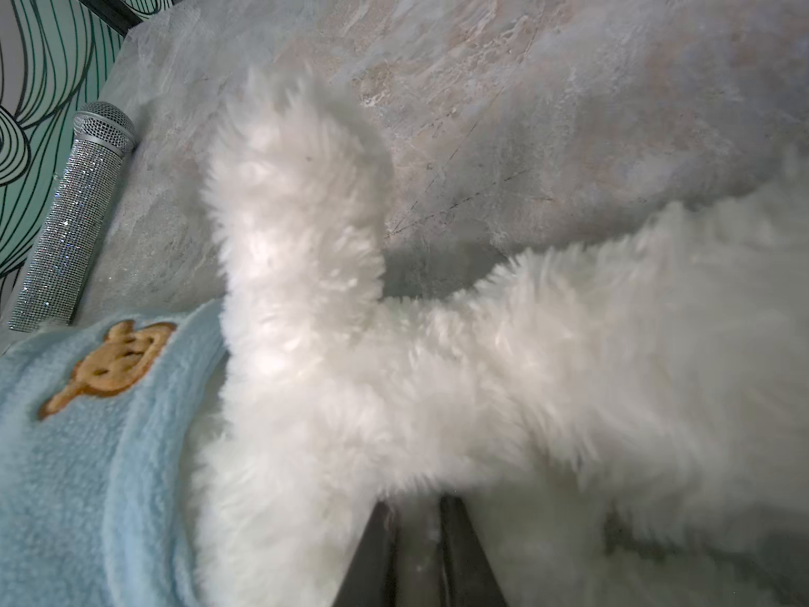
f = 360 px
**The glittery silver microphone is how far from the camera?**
34.8 centimeters.

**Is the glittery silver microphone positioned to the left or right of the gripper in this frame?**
Left.

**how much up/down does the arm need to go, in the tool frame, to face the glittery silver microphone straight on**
Up: 0.6 centimeters.

